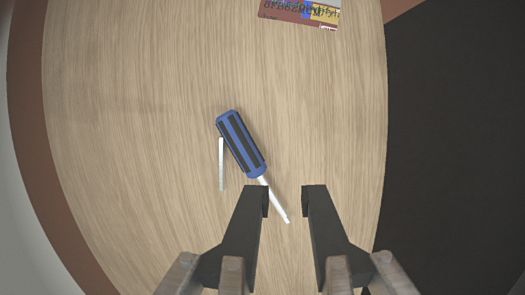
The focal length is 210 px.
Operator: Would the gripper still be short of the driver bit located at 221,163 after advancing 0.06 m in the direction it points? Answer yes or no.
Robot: yes
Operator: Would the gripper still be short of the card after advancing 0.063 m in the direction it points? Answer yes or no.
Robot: yes
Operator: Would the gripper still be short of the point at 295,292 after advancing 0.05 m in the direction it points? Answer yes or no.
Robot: yes
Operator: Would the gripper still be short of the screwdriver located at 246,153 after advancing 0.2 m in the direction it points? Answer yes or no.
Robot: no
